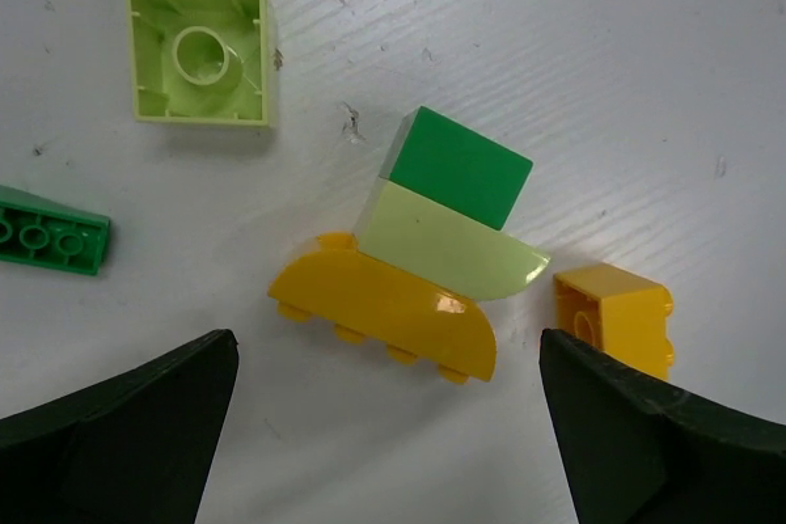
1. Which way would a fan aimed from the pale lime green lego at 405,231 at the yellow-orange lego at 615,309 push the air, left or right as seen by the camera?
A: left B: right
B
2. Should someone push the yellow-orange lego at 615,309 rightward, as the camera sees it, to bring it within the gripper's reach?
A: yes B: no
B
